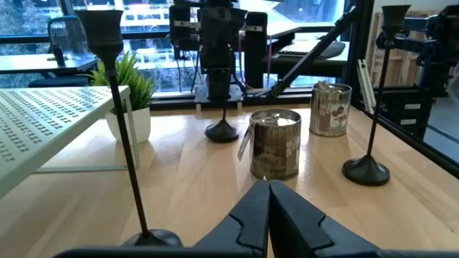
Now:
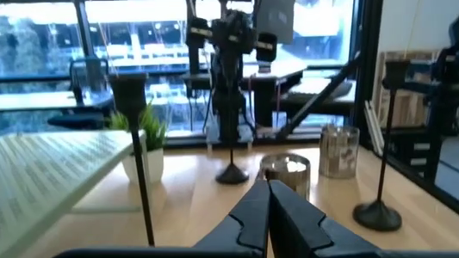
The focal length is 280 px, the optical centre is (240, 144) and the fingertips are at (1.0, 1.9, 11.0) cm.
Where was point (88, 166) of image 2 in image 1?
[65, 119]
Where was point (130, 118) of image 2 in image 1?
[104, 59]
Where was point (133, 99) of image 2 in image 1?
[105, 36]
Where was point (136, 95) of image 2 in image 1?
[110, 32]
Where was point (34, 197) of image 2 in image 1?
[6, 152]
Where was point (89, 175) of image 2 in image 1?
[67, 127]
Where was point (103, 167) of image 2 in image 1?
[82, 119]
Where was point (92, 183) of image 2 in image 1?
[70, 135]
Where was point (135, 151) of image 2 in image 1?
[116, 107]
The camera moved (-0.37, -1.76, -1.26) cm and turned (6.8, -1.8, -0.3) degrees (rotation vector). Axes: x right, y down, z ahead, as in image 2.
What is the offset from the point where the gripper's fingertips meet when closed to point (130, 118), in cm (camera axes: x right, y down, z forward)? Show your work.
In image 1: (104, 59)
Lens distortion: small
Without the rotation = (104, 59) rotated by (-6.8, 1.8, 0.3) degrees = (119, 94)
Disparity in y = 94 - 118 = -24 px
Pixels from centre = 94 - 144 = -50 px
Depth = (focal length * move down - pixels from centre * move ahead) / disparity = (280 * (-1.76) - (-50) * (-1.26)) / (-24) = (-492.8 - 63) / (-24) = -555.8 / (-24) = 23.2 cm
Right of the camera = (x - centre x) * depth / focal length = (130 - 240) * 23.2 / 280 = -9.1 cm
Down from the camera = (y - centre y) * depth / focal length = (118 - 144) * 23.2 / 280 = -2.2 cm
Offset = (right, down, depth) - fingertips = (-9.1, -2.2, 23.2) - (1.0, 1.9, 11.0) = (-10.1, -4.1, 12.2) cm
If I closed now, would that point be between the fingertips? no
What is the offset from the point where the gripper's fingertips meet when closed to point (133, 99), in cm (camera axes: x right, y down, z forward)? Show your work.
In image 1: (105, 36)
Lens distortion: small
Without the rotation = (105, 36) rotated by (-6.8, 1.8, 0.3) degrees = (121, 73)
Disparity in y = 73 - 99 = -26 px
Pixels from centre = 73 - 144 = -71 px
Depth = (focal length * move down - pixels from centre * move ahead) / disparity = (280 * (-1.76) - (-71) * (-1.26)) / (-26) = (-492.8 - 89.46) / (-26) = -582.26 / (-26) = 22.4 cm
Right of the camera = (x - centre x) * depth / focal length = (133 - 240) * 22.4 / 280 = -8.6 cm
Down from the camera = (y - centre y) * depth / focal length = (99 - 144) * 22.4 / 280 = -3.6 cm
Offset = (right, down, depth) - fingertips = (-8.6, -3.6, 22.4) - (1.0, 1.9, 11.0) = (-9.6, -5.5, 11.4) cm
If I closed now, would that point be between the fingertips? no
